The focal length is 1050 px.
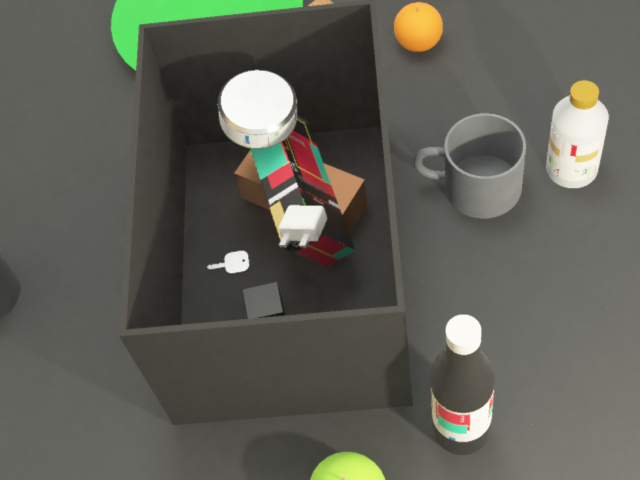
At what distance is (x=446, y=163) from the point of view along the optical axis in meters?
1.202

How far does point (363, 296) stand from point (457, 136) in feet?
0.713

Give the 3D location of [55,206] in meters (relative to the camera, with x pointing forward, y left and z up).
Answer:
(1.313, 0.329, 0.042)

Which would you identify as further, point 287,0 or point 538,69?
point 287,0

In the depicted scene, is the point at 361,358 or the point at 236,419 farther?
the point at 236,419

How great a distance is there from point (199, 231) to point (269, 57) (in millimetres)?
226

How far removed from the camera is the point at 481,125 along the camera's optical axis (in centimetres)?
122.8

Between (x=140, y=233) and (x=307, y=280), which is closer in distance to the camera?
(x=140, y=233)

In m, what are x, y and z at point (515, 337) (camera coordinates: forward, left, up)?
(1.155, -0.214, -0.107)

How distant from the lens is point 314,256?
45.37 inches

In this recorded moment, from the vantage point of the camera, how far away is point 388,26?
140.8cm

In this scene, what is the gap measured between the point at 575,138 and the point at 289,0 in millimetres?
468

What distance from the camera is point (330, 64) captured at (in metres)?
1.216

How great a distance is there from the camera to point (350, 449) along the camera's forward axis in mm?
1109

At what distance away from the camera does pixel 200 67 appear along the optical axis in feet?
3.973

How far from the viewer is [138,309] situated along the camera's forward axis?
1012 millimetres

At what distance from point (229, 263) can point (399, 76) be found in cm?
34.1
